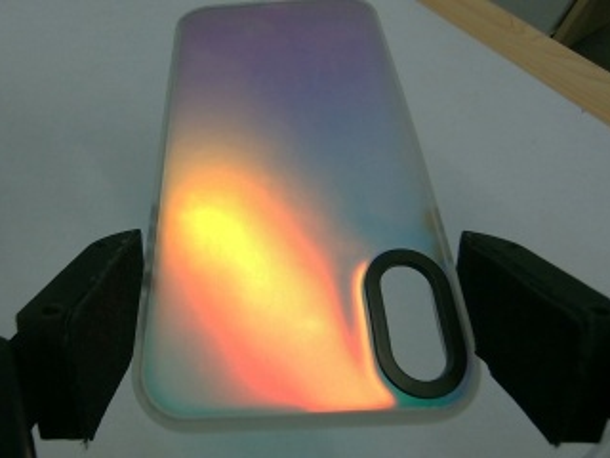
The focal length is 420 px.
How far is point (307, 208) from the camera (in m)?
0.09
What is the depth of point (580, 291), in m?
0.07
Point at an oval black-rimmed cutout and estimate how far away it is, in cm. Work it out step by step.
Pixel: (395, 258)
Opposite edges: (403, 250), (428, 397)
Apparent size = sqrt((428 - 403)^2 + (397 - 250)^2) = 149 px
True size ≈ 2.8 cm
Depth = focal length * true size / apparent size = 420 * 2.8 / 149 = 7.9 cm
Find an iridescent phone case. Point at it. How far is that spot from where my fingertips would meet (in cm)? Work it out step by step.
Where the fingertips would meet: pixel (294, 252), depth ≈ 11.2 cm
Iridescent phone case: pixel (298, 208), depth ≈ 9.0 cm
Ahead = object depth - fingertip depth = 9.0 - 11.2 = -2.2 cm
Right of the fingertips ≈ -0.1 cm
Down from the fingertips ≈ -1.1 cm
Total distance = sqrt(ahead^2 + right^2 + down^2) = sqrt((-2.2)^2 + (-0.1)^2 + (-1.1)^2) = 2.5 cm
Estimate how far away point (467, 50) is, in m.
0.37
